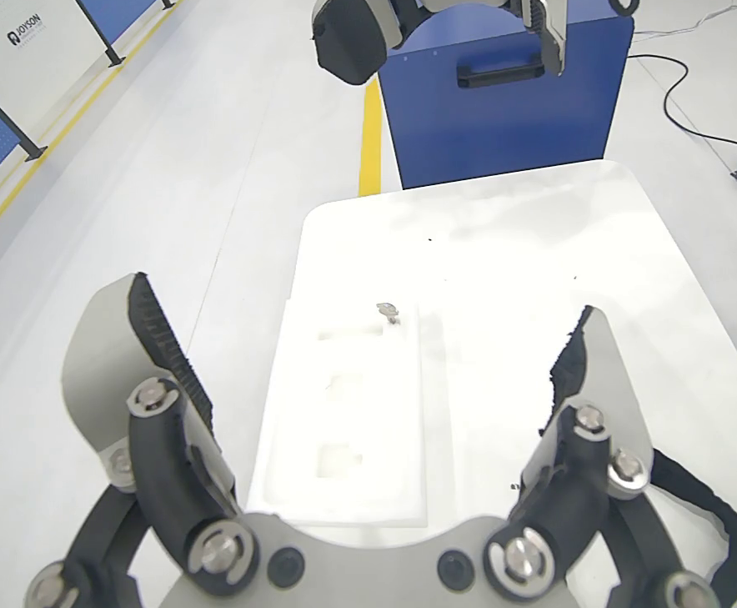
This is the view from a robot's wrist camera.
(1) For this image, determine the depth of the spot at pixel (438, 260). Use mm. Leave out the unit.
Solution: 649
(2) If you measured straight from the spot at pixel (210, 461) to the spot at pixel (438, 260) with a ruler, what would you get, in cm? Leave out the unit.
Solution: 59.2
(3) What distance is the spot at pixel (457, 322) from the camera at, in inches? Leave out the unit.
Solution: 22.7
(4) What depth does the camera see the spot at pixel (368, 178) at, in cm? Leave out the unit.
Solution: 176.3
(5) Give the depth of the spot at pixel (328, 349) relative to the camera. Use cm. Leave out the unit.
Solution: 56.3
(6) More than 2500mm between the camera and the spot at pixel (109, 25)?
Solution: yes
